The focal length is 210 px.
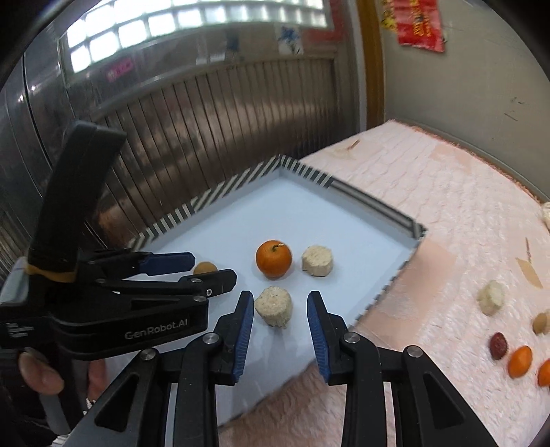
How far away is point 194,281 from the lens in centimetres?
12.1

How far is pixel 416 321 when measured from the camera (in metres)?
0.142

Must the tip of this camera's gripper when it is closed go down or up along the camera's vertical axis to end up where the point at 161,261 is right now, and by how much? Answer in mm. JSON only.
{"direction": "up", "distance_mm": 21}

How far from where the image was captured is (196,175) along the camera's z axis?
0.389 meters

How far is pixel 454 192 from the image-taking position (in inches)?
9.49

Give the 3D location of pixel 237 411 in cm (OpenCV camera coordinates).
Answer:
(-2.9, 12.5, 11.9)

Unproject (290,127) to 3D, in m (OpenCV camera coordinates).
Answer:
(0.037, -0.293, 0.471)

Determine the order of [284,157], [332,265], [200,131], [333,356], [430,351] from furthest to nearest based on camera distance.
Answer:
[200,131]
[284,157]
[332,265]
[430,351]
[333,356]

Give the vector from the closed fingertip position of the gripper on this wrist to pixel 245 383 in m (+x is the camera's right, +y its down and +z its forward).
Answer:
(-0.024, 0.069, 0.005)

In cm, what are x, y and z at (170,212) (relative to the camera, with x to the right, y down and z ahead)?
(-21.3, -6.5, 38.7)

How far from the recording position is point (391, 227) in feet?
0.644

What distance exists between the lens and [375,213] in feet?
0.679

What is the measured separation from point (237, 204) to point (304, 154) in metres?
0.357

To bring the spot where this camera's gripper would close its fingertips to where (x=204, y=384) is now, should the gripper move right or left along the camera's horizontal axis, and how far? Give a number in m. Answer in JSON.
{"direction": "left", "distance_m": 0.024}

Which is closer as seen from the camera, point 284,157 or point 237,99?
point 284,157

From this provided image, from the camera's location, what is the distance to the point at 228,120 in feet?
1.205

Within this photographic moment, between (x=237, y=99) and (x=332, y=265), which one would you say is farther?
(x=237, y=99)

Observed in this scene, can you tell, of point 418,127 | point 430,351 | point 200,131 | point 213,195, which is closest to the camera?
point 430,351

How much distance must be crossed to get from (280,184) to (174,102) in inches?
9.70

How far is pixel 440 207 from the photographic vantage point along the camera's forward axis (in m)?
0.224

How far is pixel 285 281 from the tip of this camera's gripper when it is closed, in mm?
63

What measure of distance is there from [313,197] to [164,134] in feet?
0.928

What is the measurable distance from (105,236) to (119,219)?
0.046 m

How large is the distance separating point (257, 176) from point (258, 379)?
24.7cm

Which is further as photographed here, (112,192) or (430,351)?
(112,192)

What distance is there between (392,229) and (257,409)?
0.677ft

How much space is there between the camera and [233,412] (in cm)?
11.9
